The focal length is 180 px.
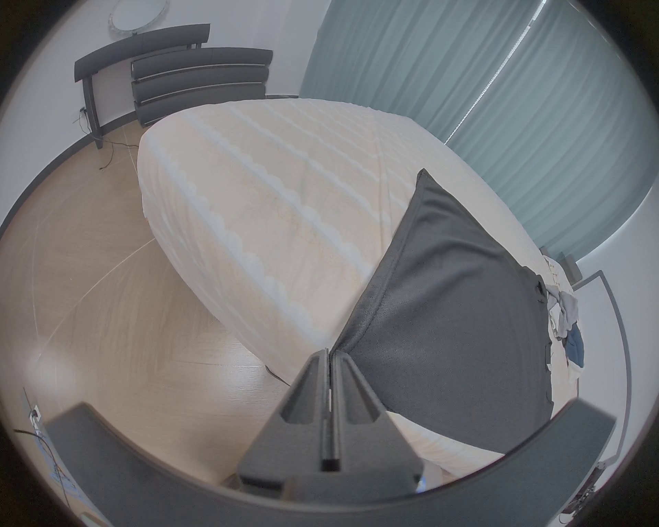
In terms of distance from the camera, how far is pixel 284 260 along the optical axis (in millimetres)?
146

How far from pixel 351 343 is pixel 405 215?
0.186 meters

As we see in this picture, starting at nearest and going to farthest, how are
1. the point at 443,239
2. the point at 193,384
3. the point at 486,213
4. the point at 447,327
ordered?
the point at 447,327
the point at 443,239
the point at 193,384
the point at 486,213

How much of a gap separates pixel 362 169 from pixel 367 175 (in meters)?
0.015

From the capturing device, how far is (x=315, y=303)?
0.139 m

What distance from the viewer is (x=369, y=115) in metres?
0.524

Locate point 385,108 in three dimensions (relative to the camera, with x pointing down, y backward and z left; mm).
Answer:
(-1403, -1249, -521)

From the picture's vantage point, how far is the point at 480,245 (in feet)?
0.822

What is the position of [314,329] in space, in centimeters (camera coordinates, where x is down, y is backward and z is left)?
(5.2, -13.4, 1.0)

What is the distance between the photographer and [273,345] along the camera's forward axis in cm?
16.7

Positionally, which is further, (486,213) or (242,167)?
(486,213)

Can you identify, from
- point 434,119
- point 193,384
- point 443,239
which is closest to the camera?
point 443,239

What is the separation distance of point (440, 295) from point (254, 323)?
0.203 meters

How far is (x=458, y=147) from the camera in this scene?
1073 mm

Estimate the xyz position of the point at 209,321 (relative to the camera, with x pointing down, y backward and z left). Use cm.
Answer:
(16.7, -44.0, 34.1)

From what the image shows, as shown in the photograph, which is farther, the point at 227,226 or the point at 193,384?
the point at 193,384

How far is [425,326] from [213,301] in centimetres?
27.4

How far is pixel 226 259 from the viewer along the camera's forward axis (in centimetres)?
14.6

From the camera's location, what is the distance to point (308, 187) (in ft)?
0.638

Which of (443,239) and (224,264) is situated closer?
(224,264)

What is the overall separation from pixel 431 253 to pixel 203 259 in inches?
10.52

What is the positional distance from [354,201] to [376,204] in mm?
35

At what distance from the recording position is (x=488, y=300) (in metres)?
0.205
